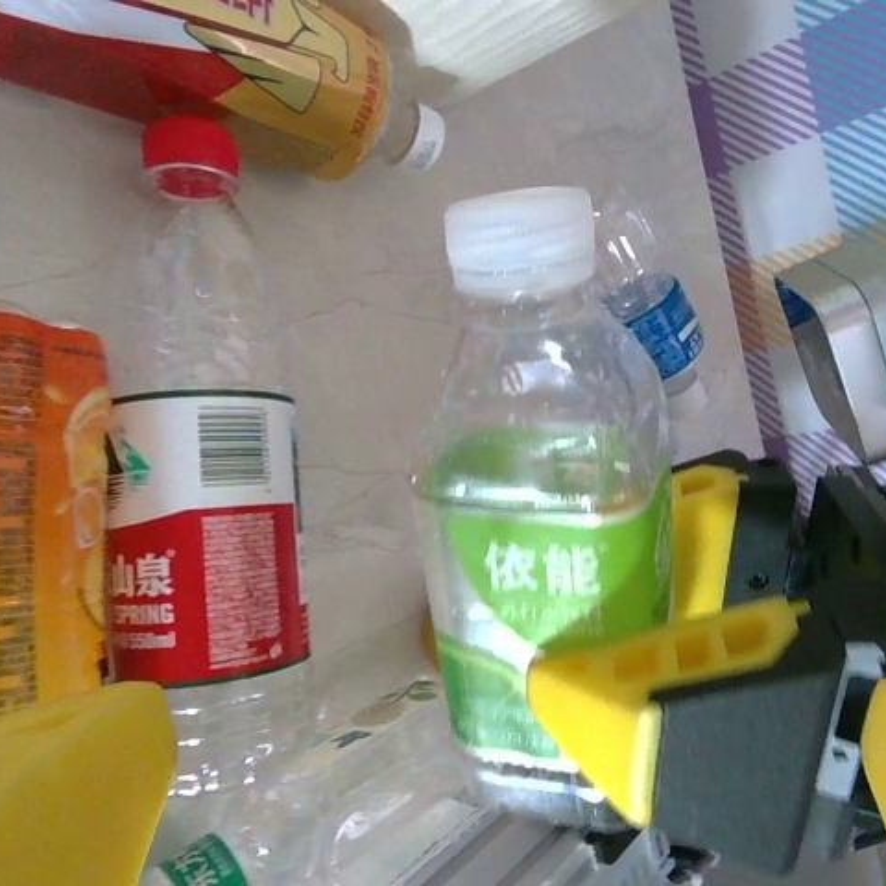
Prompt: Seen from the wrist camera, if the blue label at (667, 331) were carried over to a box held by the gripper, which way would the blue label at (667, 331) move, right or left?
Response: left

Prompt: If you cropped rows off the bottom of the photo one at a time, which of the blue label at (667, 331) or the green label at (573, 582) would disappear first?
Response: the green label

